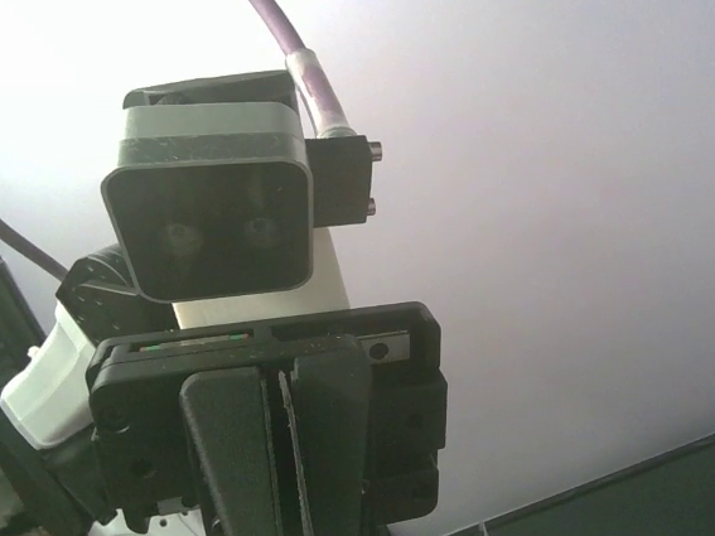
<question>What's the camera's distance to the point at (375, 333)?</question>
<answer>Around 17.2 cm.</answer>
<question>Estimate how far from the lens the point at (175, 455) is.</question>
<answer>Around 15.7 cm.</answer>
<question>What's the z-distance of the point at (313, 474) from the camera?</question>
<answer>Around 12.6 cm.</answer>
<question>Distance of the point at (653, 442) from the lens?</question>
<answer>Around 72.7 cm.</answer>
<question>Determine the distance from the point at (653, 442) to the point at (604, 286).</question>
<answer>Around 24.7 cm.</answer>
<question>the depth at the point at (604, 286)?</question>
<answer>Around 67.4 cm.</answer>
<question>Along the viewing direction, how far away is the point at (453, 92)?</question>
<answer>Around 61.9 cm.</answer>
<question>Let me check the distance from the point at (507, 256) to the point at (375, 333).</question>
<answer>Around 52.5 cm.</answer>
